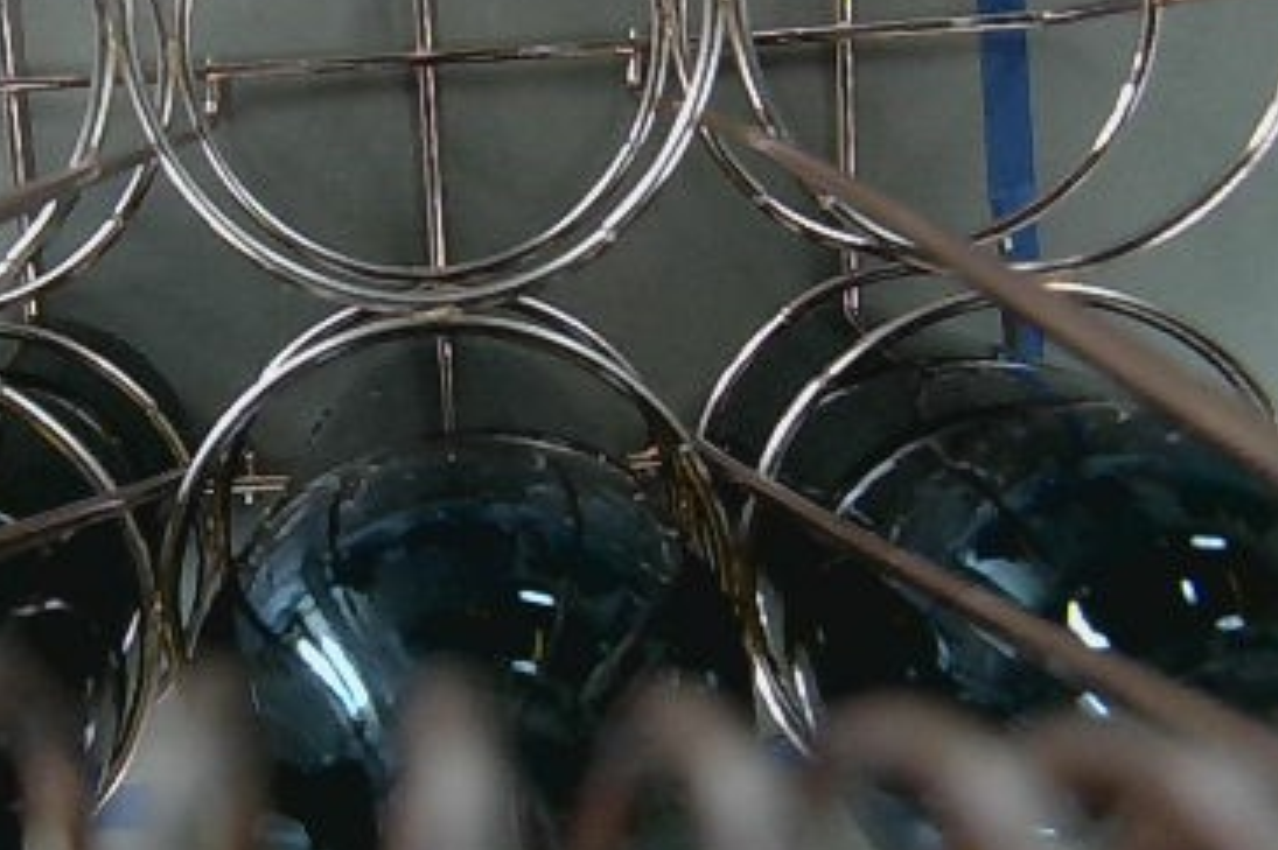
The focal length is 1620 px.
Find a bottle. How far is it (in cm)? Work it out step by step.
Pixel: (512, 561)
Opposite edges: (255, 701), (732, 610)
Apparent span = sqrt((732 - 255)**2 + (701 - 610)**2) = 486 px
Actual span ~ 5.9 cm
Depth = focal length * actual span / apparent span = 1620 * 5.9 / 486 = 19.7 cm
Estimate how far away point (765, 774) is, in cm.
17.2
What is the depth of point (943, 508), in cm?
20.1
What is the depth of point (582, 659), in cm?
18.1
